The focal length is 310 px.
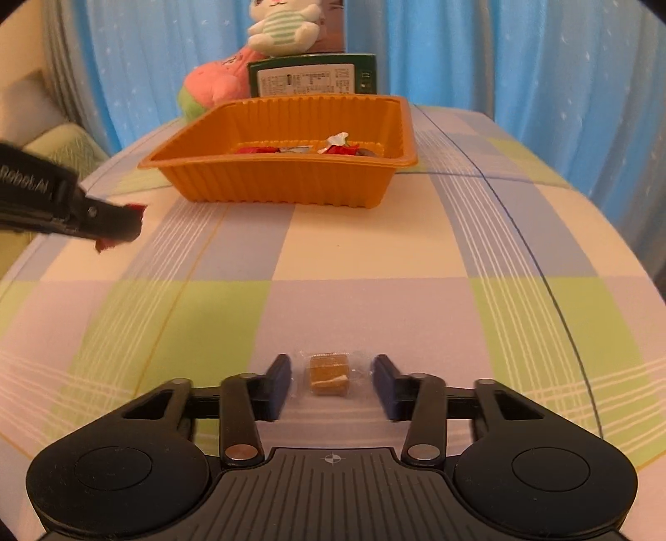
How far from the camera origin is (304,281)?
22.3cm

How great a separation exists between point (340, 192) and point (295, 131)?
0.189 meters

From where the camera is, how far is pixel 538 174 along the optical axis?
13.74 inches

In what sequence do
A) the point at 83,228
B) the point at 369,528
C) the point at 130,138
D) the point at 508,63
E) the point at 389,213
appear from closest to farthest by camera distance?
the point at 369,528, the point at 83,228, the point at 389,213, the point at 508,63, the point at 130,138

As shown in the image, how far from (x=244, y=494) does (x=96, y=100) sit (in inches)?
61.42

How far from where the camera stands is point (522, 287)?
208 mm

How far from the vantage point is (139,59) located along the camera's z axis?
2.455ft

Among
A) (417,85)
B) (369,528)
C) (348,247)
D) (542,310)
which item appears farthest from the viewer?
(417,85)

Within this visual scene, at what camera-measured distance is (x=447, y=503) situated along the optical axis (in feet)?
0.138

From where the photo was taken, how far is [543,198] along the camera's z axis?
0.303 meters

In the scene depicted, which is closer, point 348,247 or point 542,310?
point 542,310

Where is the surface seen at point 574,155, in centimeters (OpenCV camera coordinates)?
(62.8, -34.3, 57.2)

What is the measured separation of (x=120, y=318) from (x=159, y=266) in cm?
6.0

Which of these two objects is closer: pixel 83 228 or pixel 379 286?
pixel 83 228

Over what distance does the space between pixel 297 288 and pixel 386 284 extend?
0.062 metres

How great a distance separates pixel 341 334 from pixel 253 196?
7.03 inches

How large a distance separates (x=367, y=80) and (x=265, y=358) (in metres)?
0.439

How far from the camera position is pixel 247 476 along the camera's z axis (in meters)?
0.049

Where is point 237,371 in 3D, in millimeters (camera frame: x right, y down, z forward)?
(-56, 49, 173)

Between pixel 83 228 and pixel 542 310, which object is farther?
pixel 542 310

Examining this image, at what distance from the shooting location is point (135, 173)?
400 millimetres

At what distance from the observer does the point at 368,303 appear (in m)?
0.206

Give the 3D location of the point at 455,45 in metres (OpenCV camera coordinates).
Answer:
(0.298, -0.587, 0.542)
